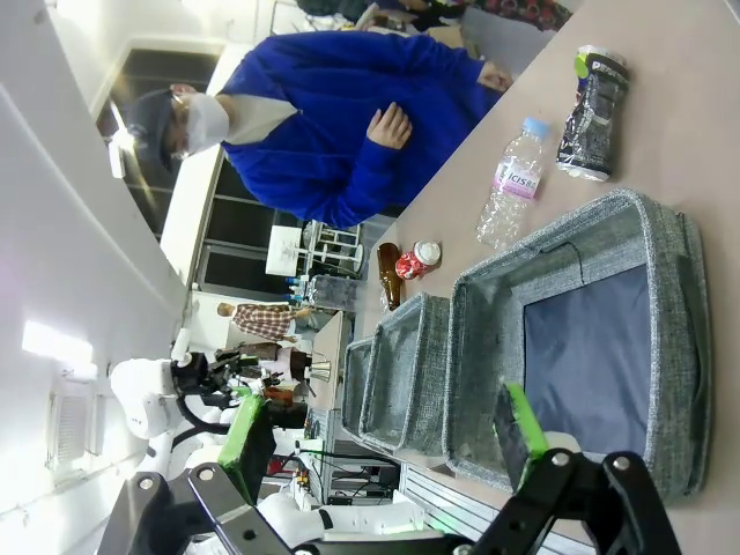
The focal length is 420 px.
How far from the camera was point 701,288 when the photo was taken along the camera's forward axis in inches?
9.39

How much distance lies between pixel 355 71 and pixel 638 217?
28.80 inches

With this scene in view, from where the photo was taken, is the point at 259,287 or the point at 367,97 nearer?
the point at 367,97

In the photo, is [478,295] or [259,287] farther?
[259,287]

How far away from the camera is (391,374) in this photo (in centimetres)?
80.2

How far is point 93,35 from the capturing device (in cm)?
275.0

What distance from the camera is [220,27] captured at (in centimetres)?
358.5

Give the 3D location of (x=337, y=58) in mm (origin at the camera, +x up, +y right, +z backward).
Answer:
(494, -73, -819)

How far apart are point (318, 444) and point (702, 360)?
2288mm

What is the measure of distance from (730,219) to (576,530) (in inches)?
12.17

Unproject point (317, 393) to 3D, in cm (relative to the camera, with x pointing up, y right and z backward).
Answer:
(-68.8, -34.3, -263.2)

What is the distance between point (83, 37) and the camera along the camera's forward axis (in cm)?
262.9

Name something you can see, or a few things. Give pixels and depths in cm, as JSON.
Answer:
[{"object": "Can basket", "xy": [682, 348], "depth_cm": 22.1}]

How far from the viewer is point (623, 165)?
34.1cm

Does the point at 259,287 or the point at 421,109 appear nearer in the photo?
the point at 421,109

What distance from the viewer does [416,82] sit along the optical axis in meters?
0.85

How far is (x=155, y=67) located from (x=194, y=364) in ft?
14.38

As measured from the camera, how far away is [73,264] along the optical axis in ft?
7.92
